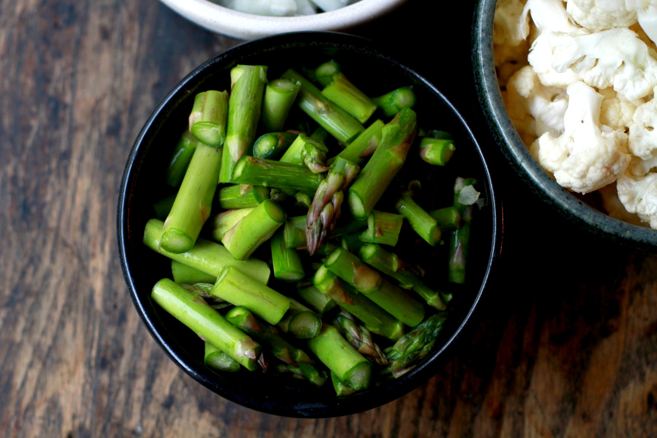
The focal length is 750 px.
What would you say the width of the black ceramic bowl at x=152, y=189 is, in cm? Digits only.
14.7

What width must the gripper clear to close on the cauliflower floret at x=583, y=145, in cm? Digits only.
3.5

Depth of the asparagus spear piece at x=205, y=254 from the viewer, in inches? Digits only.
11.2

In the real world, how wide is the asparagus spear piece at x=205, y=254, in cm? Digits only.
1.1

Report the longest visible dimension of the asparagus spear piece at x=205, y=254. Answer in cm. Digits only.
5.0

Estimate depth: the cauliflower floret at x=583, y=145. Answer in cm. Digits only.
26.8

